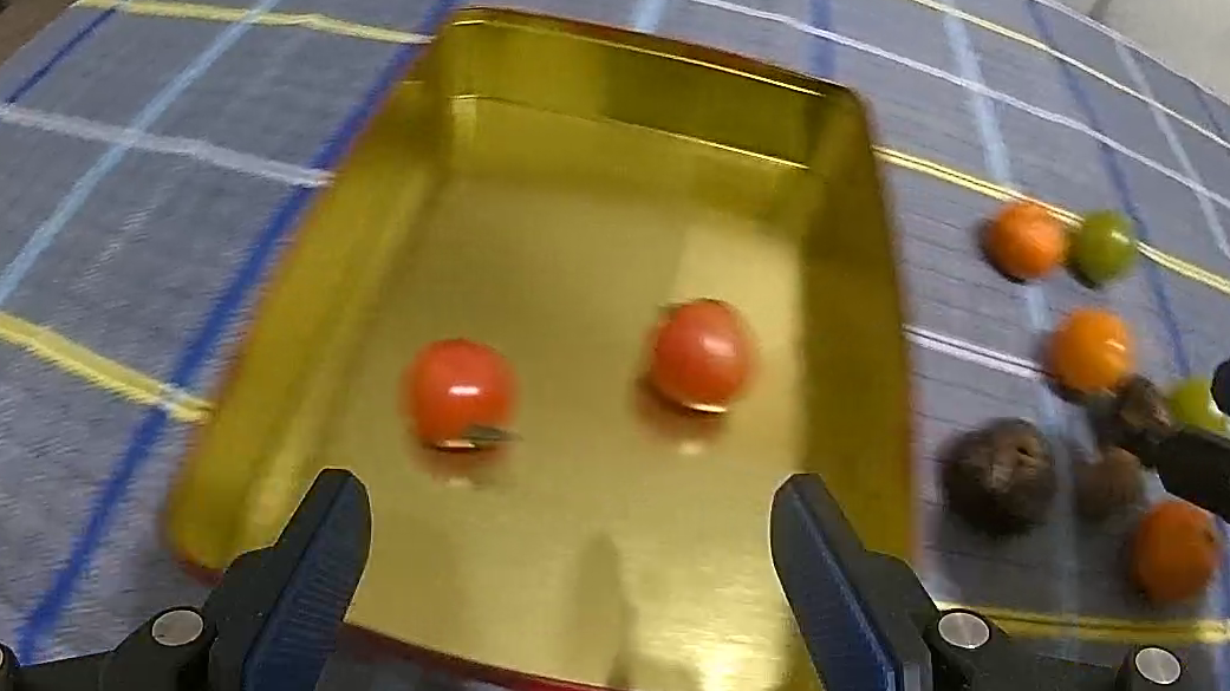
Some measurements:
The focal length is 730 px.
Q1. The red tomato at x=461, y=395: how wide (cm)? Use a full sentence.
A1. From the image, the width of the red tomato at x=461, y=395 is estimated at 3.2cm.

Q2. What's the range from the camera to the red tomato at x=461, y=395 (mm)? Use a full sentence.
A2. Along the camera's viewing axis, the red tomato at x=461, y=395 is 196mm out.

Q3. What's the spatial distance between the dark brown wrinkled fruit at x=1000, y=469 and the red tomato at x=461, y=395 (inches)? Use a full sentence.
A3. A straight line from the dark brown wrinkled fruit at x=1000, y=469 to the red tomato at x=461, y=395 would be 6.7in long.

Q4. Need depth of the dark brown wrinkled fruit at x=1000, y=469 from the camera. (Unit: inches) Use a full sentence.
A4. The dark brown wrinkled fruit at x=1000, y=469 has a depth from the camera of 7.8in.

